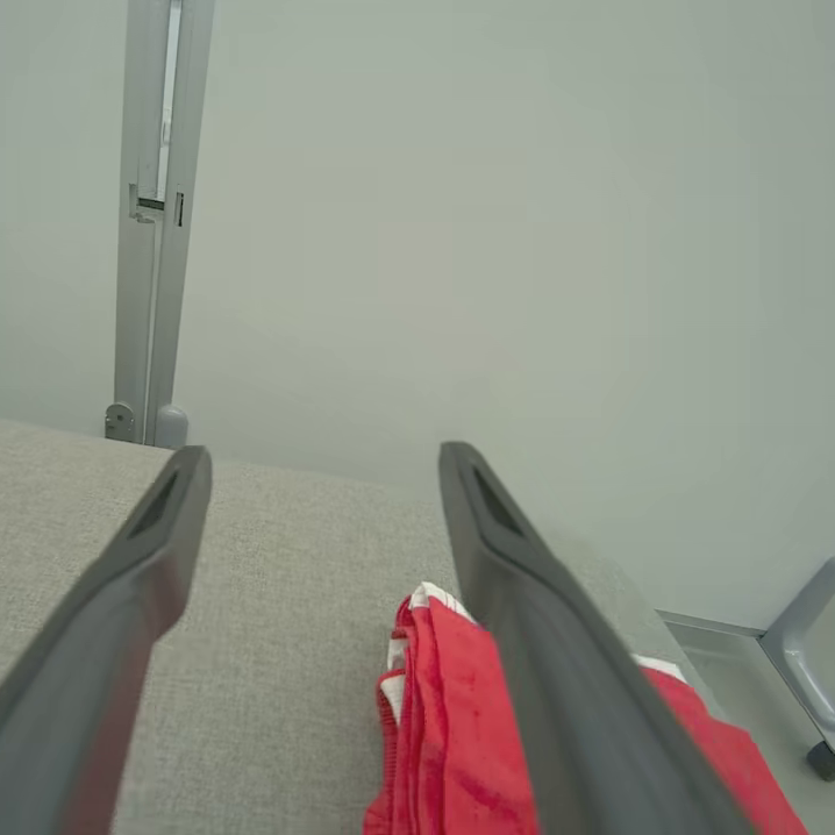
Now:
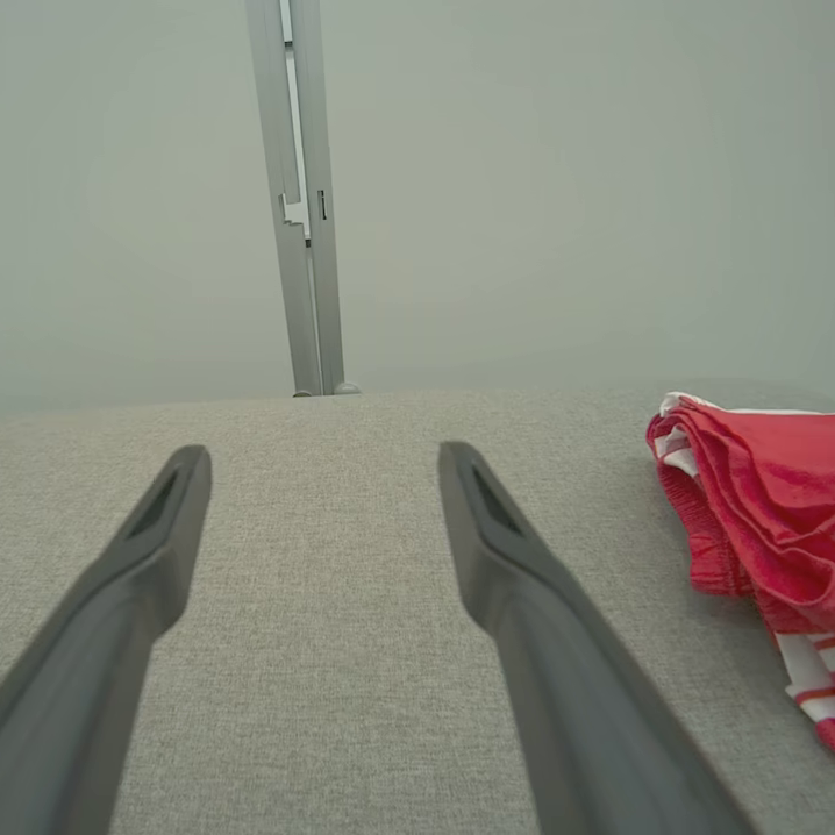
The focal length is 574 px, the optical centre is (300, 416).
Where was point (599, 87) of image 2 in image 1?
[494, 181]
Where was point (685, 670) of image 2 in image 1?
out of view
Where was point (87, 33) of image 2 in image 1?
out of view
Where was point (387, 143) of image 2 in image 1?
[264, 166]
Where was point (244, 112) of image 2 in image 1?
[107, 76]
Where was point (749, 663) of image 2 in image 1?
out of view
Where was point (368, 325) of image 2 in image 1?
[205, 353]
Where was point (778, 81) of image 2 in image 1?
[665, 232]
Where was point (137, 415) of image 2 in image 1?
out of view
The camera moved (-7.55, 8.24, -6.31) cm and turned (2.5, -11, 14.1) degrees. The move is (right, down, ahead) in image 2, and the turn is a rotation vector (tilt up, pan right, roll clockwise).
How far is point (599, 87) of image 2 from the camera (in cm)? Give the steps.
In image 1: (494, 181)
Lens distortion: too large to triangulate
Depth ≈ 53.5 cm
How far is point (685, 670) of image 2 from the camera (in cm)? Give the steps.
In image 1: out of view, so can't triangulate
Depth ≈ 22.8 cm
